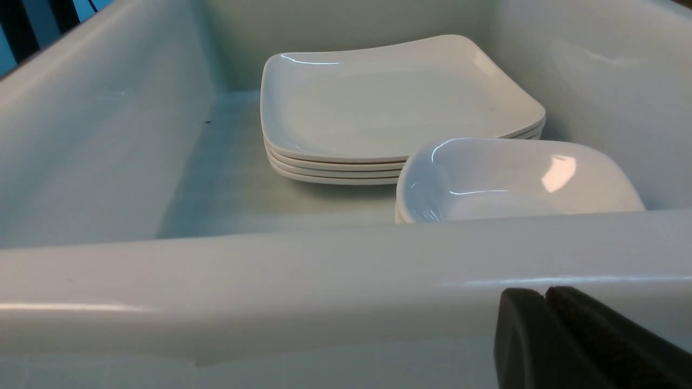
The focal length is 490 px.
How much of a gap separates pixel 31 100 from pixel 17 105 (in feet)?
0.034

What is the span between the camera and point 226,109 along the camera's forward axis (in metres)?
0.547

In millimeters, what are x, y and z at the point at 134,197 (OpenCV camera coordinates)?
(-154, -2, 354)

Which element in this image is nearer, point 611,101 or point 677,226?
point 677,226

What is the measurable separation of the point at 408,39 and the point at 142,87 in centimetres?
31.9

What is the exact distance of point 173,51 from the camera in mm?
444

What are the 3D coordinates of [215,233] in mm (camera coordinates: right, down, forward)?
(-100, 25, 371)

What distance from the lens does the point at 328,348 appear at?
0.388 feet

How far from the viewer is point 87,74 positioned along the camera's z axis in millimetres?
302

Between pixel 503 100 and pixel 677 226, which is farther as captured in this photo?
pixel 503 100

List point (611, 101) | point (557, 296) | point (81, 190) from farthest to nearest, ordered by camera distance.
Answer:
point (611, 101), point (81, 190), point (557, 296)

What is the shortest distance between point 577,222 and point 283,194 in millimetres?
302

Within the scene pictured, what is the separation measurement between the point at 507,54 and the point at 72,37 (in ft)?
1.434

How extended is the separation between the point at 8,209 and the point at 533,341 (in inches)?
9.48

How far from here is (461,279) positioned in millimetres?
114

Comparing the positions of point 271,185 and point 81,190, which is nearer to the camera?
point 81,190

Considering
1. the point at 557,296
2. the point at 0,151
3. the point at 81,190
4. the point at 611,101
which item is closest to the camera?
the point at 557,296

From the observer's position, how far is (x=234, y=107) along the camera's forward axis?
54.9 centimetres

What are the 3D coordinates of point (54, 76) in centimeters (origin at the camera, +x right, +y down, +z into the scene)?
(-16.4, -6.9, 27.4)

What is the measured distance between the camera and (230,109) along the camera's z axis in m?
0.547

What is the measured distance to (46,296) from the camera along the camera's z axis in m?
0.122

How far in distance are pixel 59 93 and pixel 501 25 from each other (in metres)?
0.469

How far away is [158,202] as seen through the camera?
1.281ft
